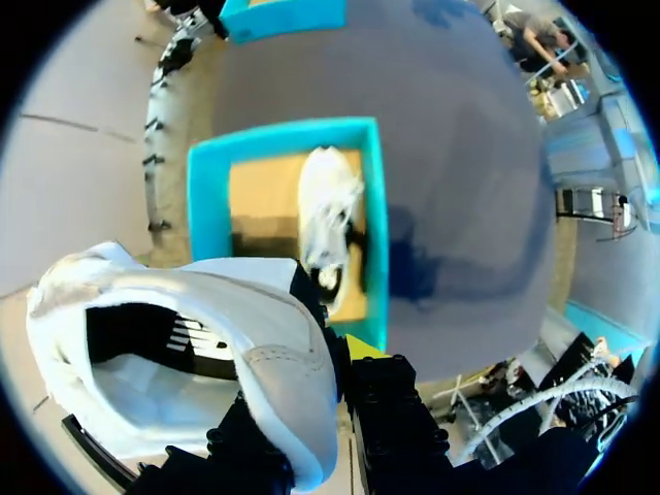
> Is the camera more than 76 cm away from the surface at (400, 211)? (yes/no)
no
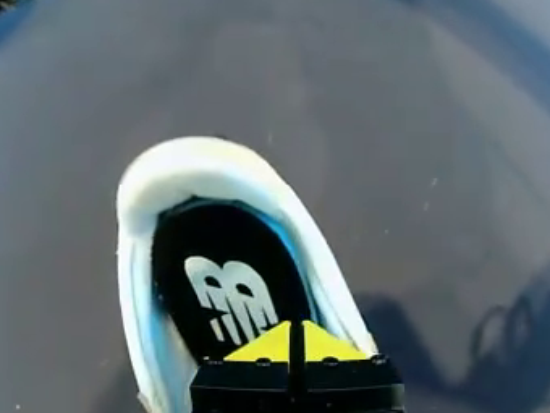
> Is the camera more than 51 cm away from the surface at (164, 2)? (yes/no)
no
